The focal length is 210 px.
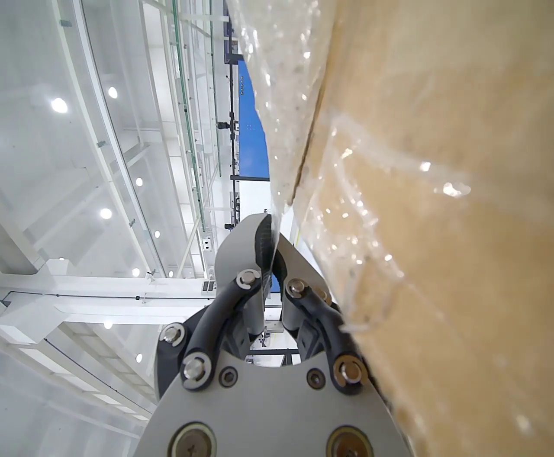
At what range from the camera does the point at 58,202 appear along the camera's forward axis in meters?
4.682

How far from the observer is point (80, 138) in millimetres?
4299

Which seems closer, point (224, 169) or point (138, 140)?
point (138, 140)

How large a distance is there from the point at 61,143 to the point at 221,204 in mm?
5778

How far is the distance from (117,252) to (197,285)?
3393mm

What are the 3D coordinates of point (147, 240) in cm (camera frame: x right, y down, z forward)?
(-340.8, 20.1, 575.8)

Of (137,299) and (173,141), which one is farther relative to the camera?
(173,141)

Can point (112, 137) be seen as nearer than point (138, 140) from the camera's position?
Yes

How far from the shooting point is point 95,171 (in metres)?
5.153

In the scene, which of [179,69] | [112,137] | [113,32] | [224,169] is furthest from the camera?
[224,169]

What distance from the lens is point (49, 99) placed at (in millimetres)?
3493

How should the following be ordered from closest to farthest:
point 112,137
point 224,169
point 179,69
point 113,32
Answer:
point 112,137 < point 113,32 < point 179,69 < point 224,169

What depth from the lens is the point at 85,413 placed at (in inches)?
194.64

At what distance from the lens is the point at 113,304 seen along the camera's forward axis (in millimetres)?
4265

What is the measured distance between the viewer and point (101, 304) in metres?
4.272

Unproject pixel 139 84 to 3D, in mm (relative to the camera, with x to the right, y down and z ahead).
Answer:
(-3954, -4553, 6029)

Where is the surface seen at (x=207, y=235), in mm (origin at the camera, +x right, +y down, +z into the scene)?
(-2897, 74, 9717)

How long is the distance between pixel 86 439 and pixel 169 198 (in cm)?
779.6

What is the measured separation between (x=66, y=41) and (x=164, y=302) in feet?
15.675

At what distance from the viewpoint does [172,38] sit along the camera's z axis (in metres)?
6.136

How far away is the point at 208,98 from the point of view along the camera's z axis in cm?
744.2

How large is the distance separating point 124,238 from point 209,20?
288.12 inches

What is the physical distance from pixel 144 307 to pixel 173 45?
7784 mm
